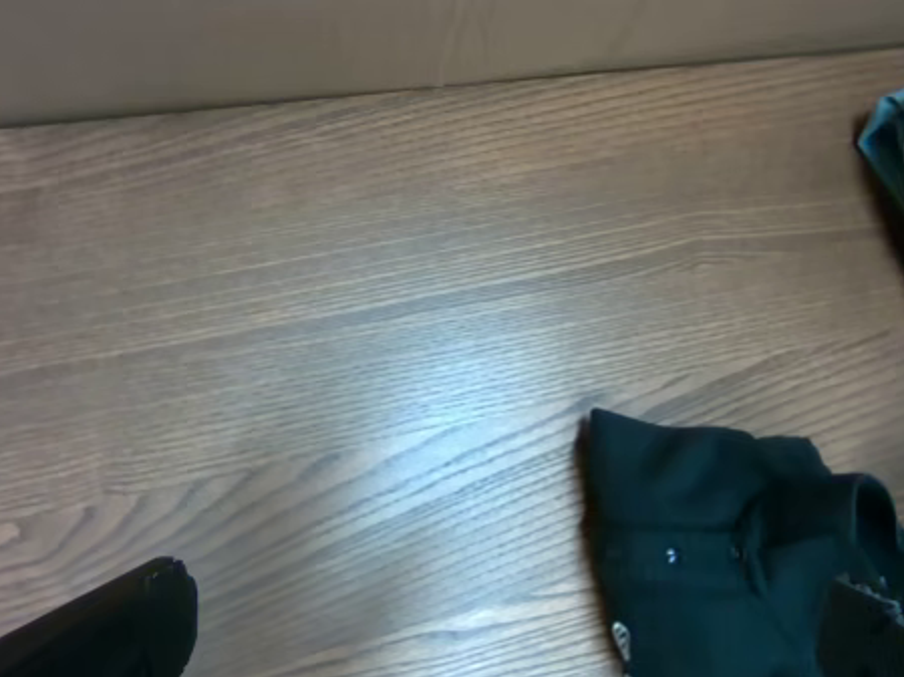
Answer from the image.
1. Side of the black cloth seen at (731,526) with respect to the end effector: left or right?
right
2. Would the black cloth seen at (731,526) remain out ahead of the end effector after it moves 50 cm forward? Reply YES or NO.
NO.
